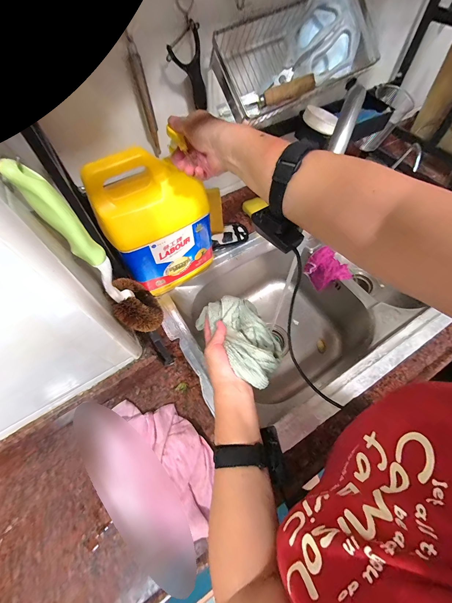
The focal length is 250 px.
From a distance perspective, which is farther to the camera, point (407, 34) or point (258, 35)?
point (407, 34)

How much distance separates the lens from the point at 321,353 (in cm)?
73.0

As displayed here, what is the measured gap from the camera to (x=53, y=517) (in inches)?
15.44

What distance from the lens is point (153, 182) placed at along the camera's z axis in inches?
15.81

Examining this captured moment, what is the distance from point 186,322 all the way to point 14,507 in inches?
16.23

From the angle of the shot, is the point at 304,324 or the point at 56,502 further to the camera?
the point at 304,324

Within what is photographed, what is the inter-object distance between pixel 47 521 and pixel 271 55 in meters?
0.86

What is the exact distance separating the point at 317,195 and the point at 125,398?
46.8cm

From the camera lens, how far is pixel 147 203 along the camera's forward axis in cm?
40.7

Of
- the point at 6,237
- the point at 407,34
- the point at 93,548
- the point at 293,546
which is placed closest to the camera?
the point at 6,237

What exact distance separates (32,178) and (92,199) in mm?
195

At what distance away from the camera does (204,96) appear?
1.484 ft

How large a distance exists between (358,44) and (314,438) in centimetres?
71.6

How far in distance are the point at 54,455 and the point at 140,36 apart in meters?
0.66

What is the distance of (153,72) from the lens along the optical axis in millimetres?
399

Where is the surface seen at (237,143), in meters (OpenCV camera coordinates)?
(0.014, -0.187, 0.299)

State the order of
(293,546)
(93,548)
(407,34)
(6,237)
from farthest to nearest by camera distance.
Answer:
(407,34) > (93,548) > (293,546) > (6,237)

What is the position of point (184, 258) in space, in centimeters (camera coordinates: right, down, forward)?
(-8.5, -8.9, 52.0)

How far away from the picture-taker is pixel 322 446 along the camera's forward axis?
1.464 feet

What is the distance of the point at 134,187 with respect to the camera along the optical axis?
397mm

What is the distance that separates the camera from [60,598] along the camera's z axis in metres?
0.35

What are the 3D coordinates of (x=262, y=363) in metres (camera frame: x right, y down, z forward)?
(0.054, 0.090, 0.370)

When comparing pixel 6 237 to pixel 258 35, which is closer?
pixel 6 237
